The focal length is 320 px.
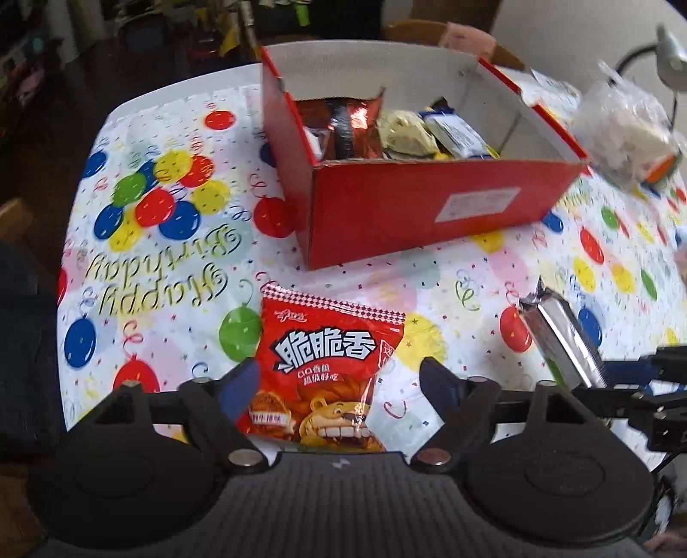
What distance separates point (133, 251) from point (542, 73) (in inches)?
52.41

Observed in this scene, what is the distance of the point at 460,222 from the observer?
0.848 feet

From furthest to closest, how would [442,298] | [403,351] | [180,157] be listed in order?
[180,157], [442,298], [403,351]

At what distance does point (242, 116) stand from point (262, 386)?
0.328 m

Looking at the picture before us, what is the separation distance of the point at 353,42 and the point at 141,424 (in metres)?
0.372

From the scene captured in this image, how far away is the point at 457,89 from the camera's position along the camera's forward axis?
35.9 centimetres

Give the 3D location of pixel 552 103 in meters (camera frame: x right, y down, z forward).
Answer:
(0.474, -0.408, 0.513)

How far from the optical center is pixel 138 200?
27.3 cm

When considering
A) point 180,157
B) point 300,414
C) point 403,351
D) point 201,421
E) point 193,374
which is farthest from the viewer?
point 180,157

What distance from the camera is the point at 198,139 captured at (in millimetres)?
323

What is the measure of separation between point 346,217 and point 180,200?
180 mm

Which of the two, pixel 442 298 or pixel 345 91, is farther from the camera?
pixel 345 91

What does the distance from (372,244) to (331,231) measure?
0.147 ft

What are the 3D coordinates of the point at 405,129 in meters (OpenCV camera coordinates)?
(0.068, -0.163, 0.302)

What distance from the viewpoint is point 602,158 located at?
1.300 ft

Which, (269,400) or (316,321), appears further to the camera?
(316,321)

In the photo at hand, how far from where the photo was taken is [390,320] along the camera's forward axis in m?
0.217

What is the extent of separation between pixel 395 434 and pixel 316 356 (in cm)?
7.9

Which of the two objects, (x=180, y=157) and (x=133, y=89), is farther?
(x=133, y=89)

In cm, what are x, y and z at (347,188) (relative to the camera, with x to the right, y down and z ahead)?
(0.4, -5.7, 18.1)

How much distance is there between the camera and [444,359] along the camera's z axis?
0.233m

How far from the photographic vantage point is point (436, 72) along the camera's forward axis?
0.330 metres

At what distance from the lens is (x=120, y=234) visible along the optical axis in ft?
0.831
